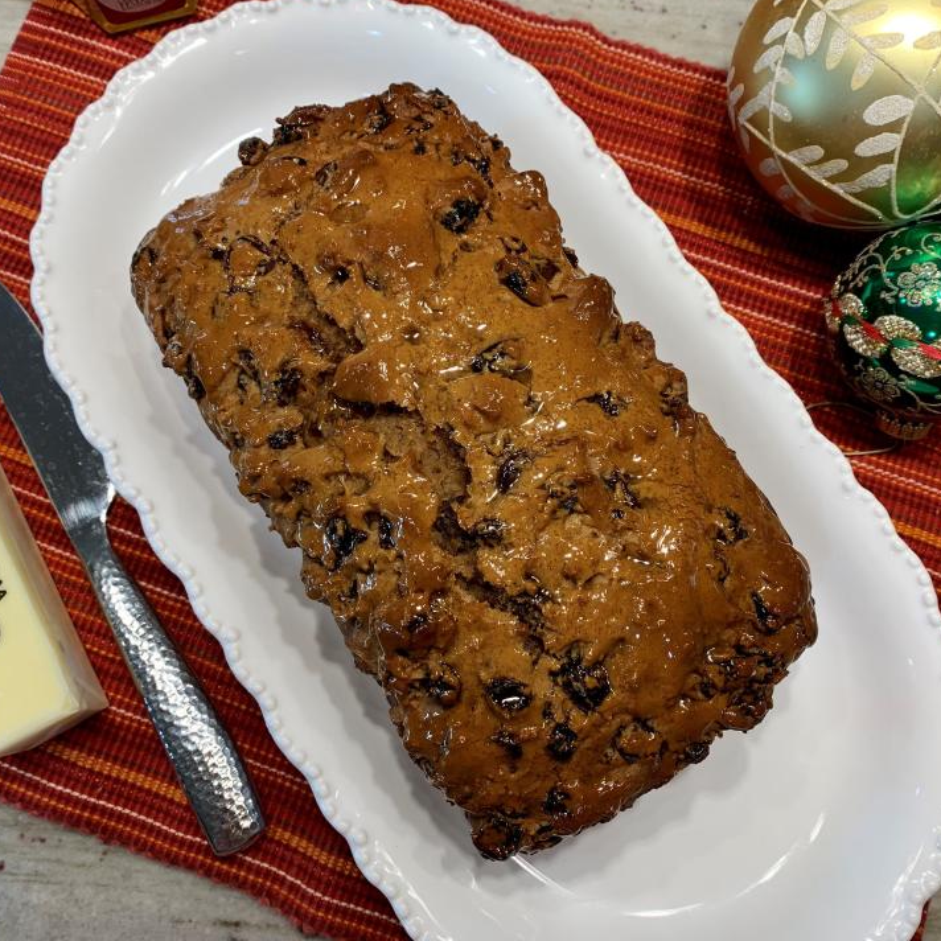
How far from the camera would you say point column 376, row 292 is? 14.9 in
Find out if the glazed bread crust near column 476, row 465 is farther than 7.1 in from the camera yes
What is the distance between the camera and the silver butter knife near column 97, row 555? 18.3 in
Distance of the green christmas ornament near column 935, row 324 from the lens? 16.6 in
Report the depth value at point column 185, row 444. 18.3 in
I need the actual distance from the knife handle near column 176, row 707 to point column 342, row 33, not the on-screen one. 9.8 in
